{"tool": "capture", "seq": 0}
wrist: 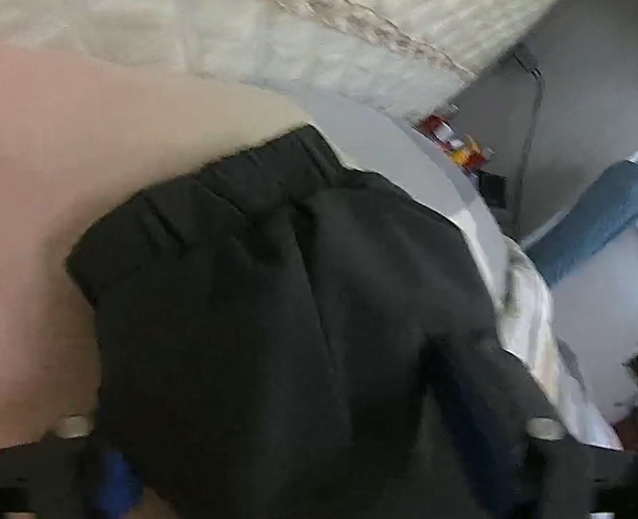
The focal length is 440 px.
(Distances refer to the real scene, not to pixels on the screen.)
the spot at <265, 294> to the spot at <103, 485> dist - 5.1 cm.
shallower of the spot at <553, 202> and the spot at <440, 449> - The spot at <440, 449>.
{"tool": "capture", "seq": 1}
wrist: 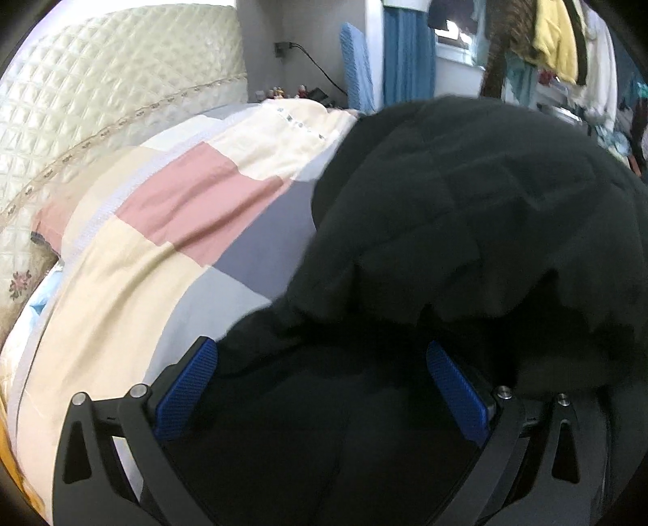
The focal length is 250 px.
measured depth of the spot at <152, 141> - 32.4 cm.
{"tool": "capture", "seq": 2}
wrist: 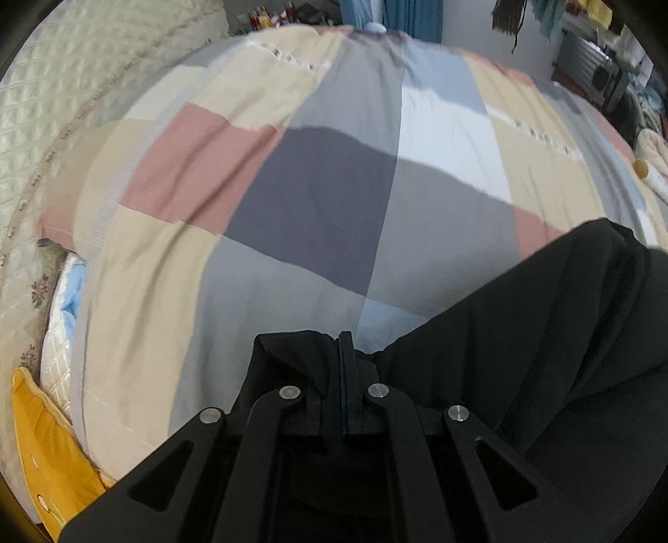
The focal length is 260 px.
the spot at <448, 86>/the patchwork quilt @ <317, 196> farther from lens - The spot at <448, 86>.
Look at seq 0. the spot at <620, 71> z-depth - 87.8 cm.
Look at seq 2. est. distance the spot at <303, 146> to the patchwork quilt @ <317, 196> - 7.8 cm.
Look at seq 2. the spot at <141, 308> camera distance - 19.7 cm.
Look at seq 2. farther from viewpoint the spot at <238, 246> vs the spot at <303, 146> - The spot at <303, 146>.
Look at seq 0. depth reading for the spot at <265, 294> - 9.2 cm.
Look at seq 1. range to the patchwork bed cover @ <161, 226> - 23.1 cm.
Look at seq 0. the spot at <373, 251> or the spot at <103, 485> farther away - The spot at <373, 251>.
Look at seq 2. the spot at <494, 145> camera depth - 26.8 cm.
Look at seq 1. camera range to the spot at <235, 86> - 67.0 cm.
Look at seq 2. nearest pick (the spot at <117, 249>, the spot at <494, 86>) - The spot at <117, 249>.
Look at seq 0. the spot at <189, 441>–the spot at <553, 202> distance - 118.1 cm.
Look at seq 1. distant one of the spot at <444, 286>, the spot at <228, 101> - The spot at <228, 101>.
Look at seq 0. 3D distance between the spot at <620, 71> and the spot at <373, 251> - 119.7 cm.
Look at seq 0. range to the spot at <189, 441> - 7.7 cm.
